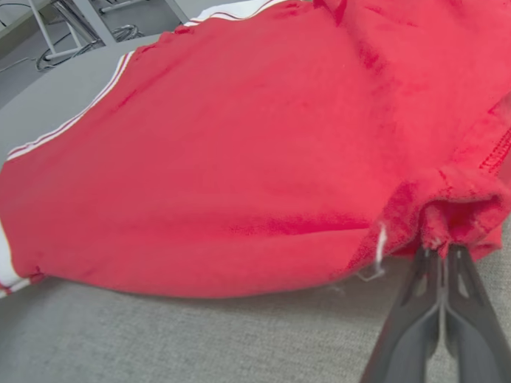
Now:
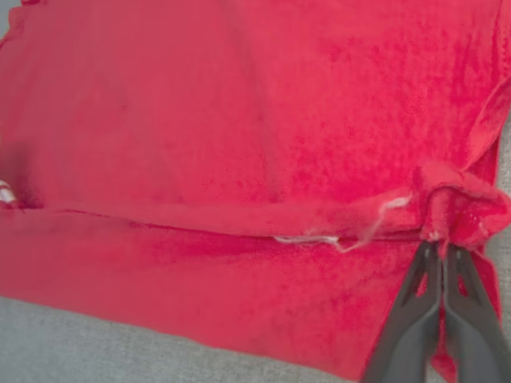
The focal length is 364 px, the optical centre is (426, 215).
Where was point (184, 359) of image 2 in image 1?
out of view
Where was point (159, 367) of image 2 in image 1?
out of view
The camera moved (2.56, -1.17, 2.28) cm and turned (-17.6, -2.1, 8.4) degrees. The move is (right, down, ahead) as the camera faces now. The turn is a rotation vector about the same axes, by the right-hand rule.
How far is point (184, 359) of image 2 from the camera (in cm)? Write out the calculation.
Match in image 1: out of view, so can't triangulate
Depth: about 15.1 cm
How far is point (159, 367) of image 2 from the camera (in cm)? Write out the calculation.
Match in image 1: out of view, so can't triangulate
Depth: about 15.5 cm
